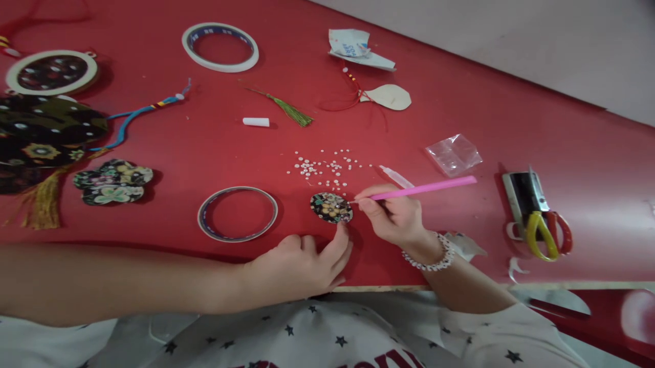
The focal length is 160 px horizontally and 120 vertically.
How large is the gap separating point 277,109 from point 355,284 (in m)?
0.337

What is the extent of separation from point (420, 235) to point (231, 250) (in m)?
0.220

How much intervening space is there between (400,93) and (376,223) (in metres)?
0.301

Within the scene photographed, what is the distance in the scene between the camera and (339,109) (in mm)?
252

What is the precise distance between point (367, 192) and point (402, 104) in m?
0.239

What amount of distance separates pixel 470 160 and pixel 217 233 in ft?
1.399

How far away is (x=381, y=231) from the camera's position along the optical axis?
0.179m

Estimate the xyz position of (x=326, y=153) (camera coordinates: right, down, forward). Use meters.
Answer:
(0.009, -0.058, 0.235)

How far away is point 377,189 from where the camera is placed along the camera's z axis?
0.176m

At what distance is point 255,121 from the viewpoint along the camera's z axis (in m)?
0.210

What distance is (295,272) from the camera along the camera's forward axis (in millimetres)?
144

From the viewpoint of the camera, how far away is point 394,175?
0.816 feet

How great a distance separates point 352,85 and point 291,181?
234 mm

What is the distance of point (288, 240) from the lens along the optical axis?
17.4 cm

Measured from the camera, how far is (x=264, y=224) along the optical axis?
0.201 m

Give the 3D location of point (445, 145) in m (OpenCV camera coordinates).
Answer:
(0.223, -0.090, 0.288)

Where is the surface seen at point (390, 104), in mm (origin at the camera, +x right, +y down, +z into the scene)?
(120, -181, 277)

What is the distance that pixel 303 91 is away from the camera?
0.789 feet
